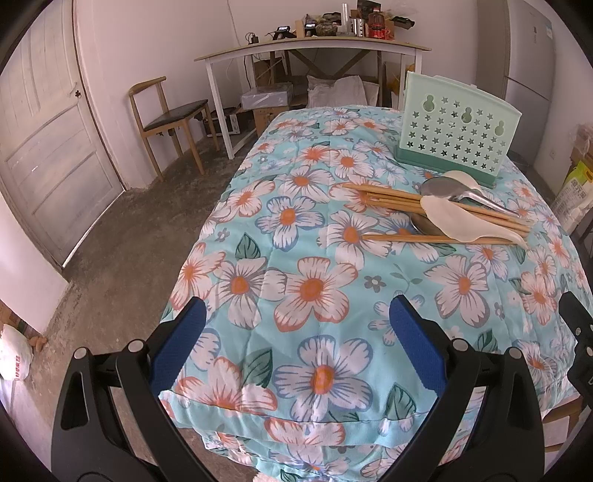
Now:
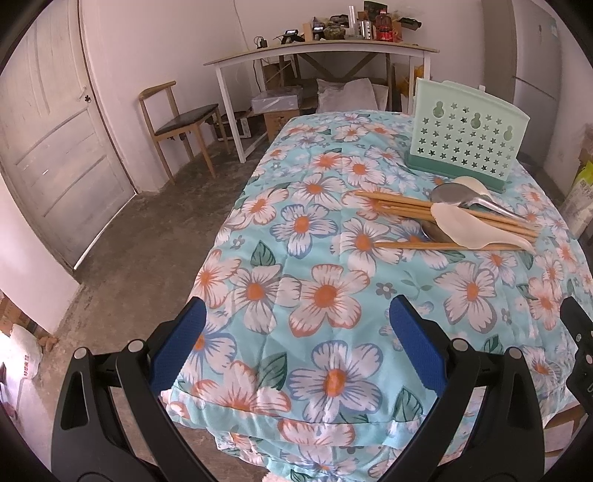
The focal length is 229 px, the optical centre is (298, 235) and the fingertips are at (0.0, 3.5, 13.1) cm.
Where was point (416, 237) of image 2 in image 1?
[406, 230]
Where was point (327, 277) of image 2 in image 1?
[313, 270]
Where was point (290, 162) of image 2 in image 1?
[277, 156]
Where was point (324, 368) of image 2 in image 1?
[311, 364]
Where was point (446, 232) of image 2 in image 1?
[437, 225]
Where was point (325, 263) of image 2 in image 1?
[312, 256]
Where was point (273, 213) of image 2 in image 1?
[259, 205]
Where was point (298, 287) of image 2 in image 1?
[283, 280]
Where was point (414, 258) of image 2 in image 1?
[404, 251]
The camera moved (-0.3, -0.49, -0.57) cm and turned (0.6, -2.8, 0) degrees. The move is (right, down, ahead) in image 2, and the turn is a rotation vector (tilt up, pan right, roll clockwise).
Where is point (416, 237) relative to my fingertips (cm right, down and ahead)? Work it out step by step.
Same point in image 1: (406, 230)
Lens distortion: small
Corrected for the turn = (406, 230) rotated by (-0.6, 2.8, 0) degrees = (420, 232)
Shift in y = 232 - 237 = -5 px, too small to triangulate
Estimated depth: about 21.1 cm
Right of the camera: about 12.1 cm
Down from the camera: about 0.2 cm
From the fingertips = (right, down, depth) - fingertips = (12.1, 0.2, 21.1) - (0.0, 3.5, 13.1) = (12.1, -3.3, 8.0) cm
Between the fingers? no
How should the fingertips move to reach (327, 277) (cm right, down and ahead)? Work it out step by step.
Same point in image 1: (313, 270)
Lens distortion: small
Corrected for the turn = (313, 270) rotated by (-0.6, 2.8, 0) degrees = (324, 273)
Shift in y = 273 - 277 = -4 px, too small to triangulate
Estimated depth: about 19.2 cm
Right of the camera = (x - centre x) * depth / focal length = (327 - 298) * 19.2 / 229 = 2.4 cm
Down from the camera = (y - centre y) * depth / focal length = (277 - 235) * 19.2 / 229 = 3.5 cm
From the fingertips = (right, down, depth) - fingertips = (2.4, 3.5, 19.2) - (0.0, 3.5, 13.1) = (2.4, 0.0, 6.1) cm
Between the fingers? no
